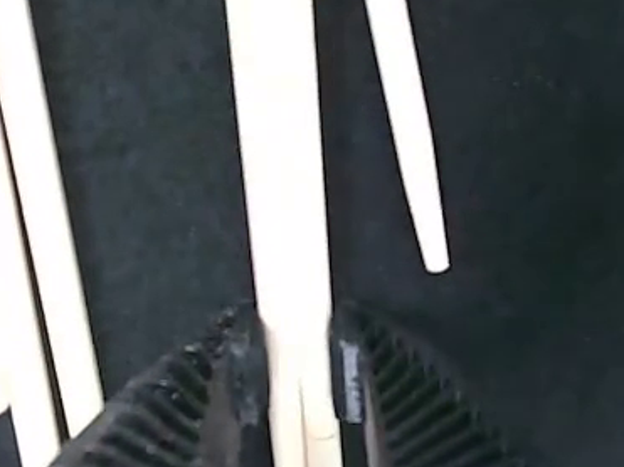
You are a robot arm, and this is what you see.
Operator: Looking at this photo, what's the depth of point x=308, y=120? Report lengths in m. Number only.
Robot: 0.119
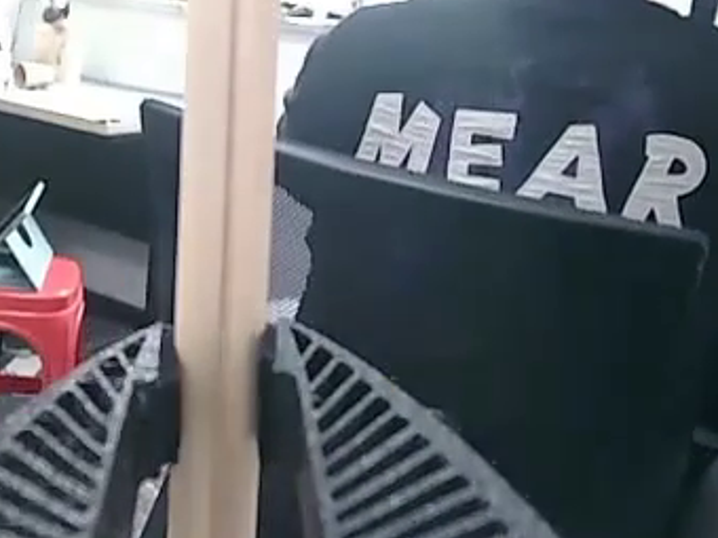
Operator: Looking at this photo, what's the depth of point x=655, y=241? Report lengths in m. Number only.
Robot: 0.621
